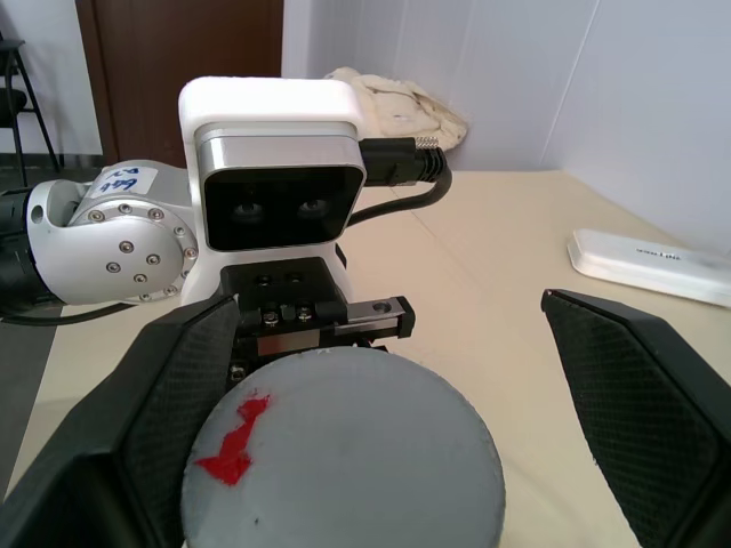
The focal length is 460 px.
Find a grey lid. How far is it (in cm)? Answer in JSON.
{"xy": [371, 453], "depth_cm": 7.0}
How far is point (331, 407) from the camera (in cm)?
7.6
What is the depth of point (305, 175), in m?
0.116
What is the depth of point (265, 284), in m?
0.152
